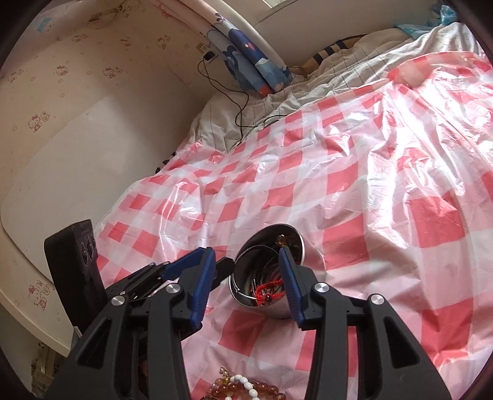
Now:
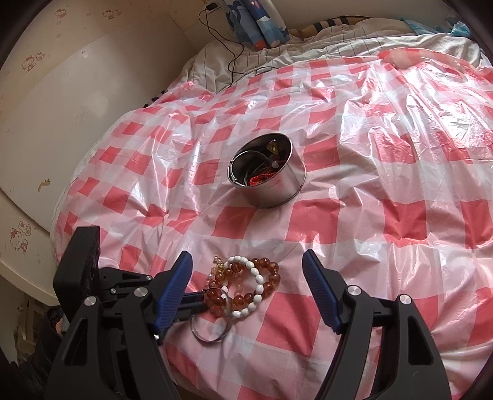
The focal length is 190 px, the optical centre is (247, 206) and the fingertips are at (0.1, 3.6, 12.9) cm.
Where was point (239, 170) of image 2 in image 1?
[245, 271]
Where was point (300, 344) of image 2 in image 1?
out of view
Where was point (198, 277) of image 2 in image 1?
[203, 385]
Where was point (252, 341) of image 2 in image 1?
out of view
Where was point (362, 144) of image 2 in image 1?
[398, 226]
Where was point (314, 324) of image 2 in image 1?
out of view
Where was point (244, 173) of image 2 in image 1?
[251, 273]
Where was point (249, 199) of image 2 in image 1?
[257, 311]
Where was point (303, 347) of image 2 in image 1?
out of view
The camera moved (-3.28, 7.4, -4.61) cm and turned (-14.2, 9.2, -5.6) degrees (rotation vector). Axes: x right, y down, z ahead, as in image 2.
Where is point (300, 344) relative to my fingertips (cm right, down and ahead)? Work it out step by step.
Same point in image 1: out of view, so can't triangulate
Estimated depth ≈ 12.3 cm
Right of the camera ≈ 4.4 cm
Down from the camera ≈ 11.6 cm
From the fingertips = (right, down, depth) − fingertips = (4.4, 11.6, 12.3) − (0.1, 3.6, 12.9) = (4.3, 8.0, -0.6) cm
Between the fingers? no
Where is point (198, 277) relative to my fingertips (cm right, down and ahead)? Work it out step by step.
Same point in image 1: (203, 385)
Lens distortion: too large to triangulate
Estimated depth ≈ 22.2 cm
Right of the camera ≈ -6.2 cm
Down from the camera ≈ 9.0 cm
From the fingertips = (right, down, depth) − fingertips = (-6.2, 9.0, 22.2) − (0.1, 3.6, 12.9) = (-6.3, 5.4, 9.3) cm
Between the fingers? no
